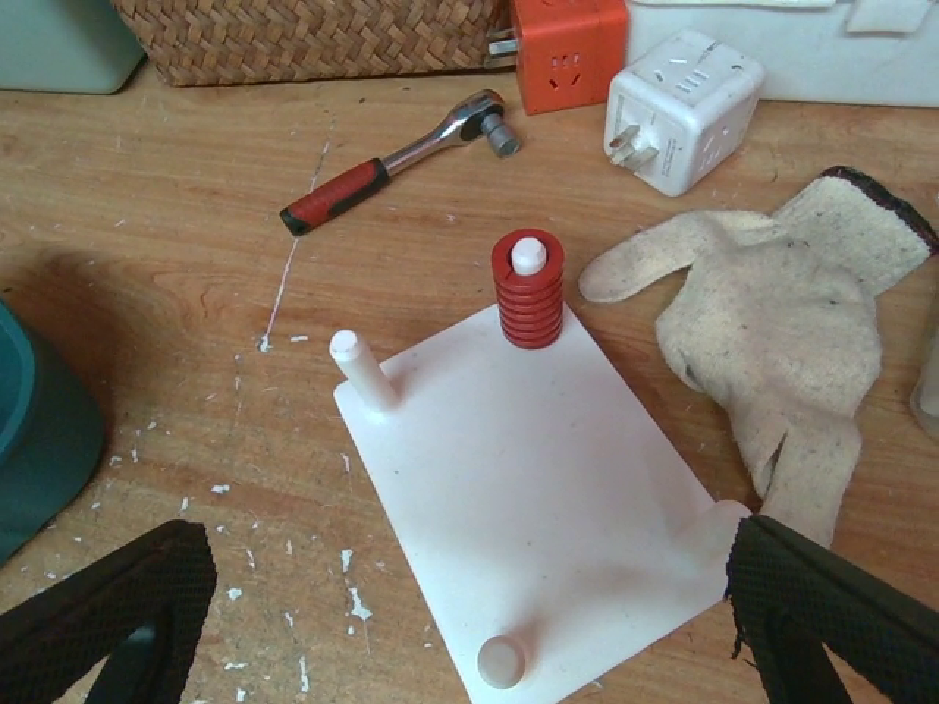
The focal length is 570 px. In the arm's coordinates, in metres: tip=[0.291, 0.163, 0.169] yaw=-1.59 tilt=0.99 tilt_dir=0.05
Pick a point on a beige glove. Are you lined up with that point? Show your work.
Beige glove: pixel (768, 329)
Going straight down, the gripper lands at: (513, 615)
Offset right in the image ≈ 0.116 m
Offset up in the image ≈ 0.111 m
Image right, in the arm's axes = (cos(yaw), sin(yaw)) = (cos(-1.59), sin(-1.59)) = (-0.019, -1.000)
Image up, in the arm's axes = (-sin(yaw), cos(yaw)) = (1.000, -0.019)
Move = offset right × image right + offset up × image up = 0.116 × (-0.019, -1.000) + 0.111 × (1.000, -0.019) = (0.109, -0.118) m
Target = tip + move = (0.291, 0.163) + (0.109, -0.118) = (0.400, 0.045) m
Length of the move = √(0.109² + (-0.118)²) = 0.161 m
Lined up (within 0.02 m)? 0.161 ≥ 0.02, so no
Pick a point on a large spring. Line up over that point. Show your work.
Large spring: pixel (525, 255)
Going straight down, the gripper lands at: (513, 615)
Offset right in the image ≈ 0.013 m
Offset up in the image ≈ 0.123 m
Image right, in the arm's axes = (cos(yaw), sin(yaw)) = (cos(-1.59), sin(-1.59)) = (-0.019, -1.000)
Image up, in the arm's axes = (-sin(yaw), cos(yaw)) = (1.000, -0.019)
Move = offset right × image right + offset up × image up = 0.013 × (-0.019, -1.000) + 0.123 × (1.000, -0.019) = (0.123, -0.015) m
Target = tip + move = (0.291, 0.163) + (0.123, -0.015) = (0.414, 0.148) m
Length of the move = √(0.123² + (-0.015)²) = 0.124 m
Already lined up (within 0.02 m)? 0.124 ≥ 0.02, so no
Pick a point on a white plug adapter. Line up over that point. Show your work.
White plug adapter: pixel (682, 103)
Going straight down, the gripper lands at: (513, 615)
Offset right in the image ≈ 0.093 m
Offset up in the image ≈ 0.221 m
Image right, in the arm's axes = (cos(yaw), sin(yaw)) = (cos(-1.59), sin(-1.59)) = (-0.019, -1.000)
Image up, in the arm's axes = (-sin(yaw), cos(yaw)) = (1.000, -0.019)
Move = offset right × image right + offset up × image up = 0.093 × (-0.019, -1.000) + 0.221 × (1.000, -0.019) = (0.219, -0.097) m
Target = tip + move = (0.291, 0.163) + (0.219, -0.097) = (0.510, 0.066) m
Length of the move = √(0.219² + (-0.097)²) = 0.240 m
Already lined up (within 0.02 m)? 0.240 ≥ 0.02, so no
